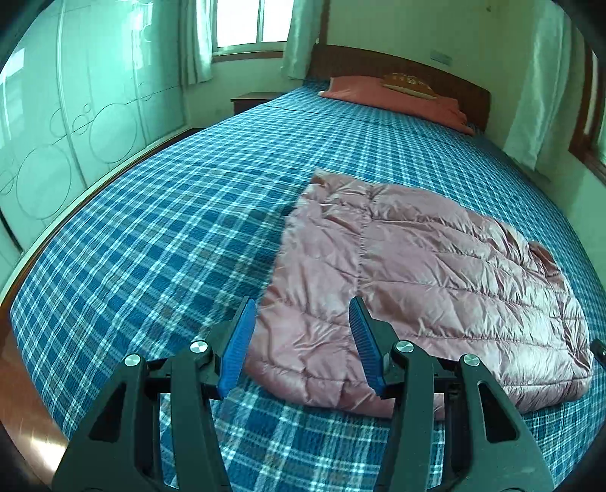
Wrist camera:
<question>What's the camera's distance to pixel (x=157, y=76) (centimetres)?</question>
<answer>approx. 140.6cm</answer>
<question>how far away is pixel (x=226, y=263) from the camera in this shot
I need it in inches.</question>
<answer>approx. 10.5in</answer>
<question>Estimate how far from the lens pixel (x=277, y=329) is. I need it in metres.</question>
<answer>approx. 0.173m</answer>
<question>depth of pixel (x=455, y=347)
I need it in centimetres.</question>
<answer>approx. 16.2cm</answer>
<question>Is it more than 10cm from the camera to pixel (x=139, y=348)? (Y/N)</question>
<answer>Y</answer>
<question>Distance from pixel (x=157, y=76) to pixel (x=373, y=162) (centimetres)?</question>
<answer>approx. 220.5cm</answer>
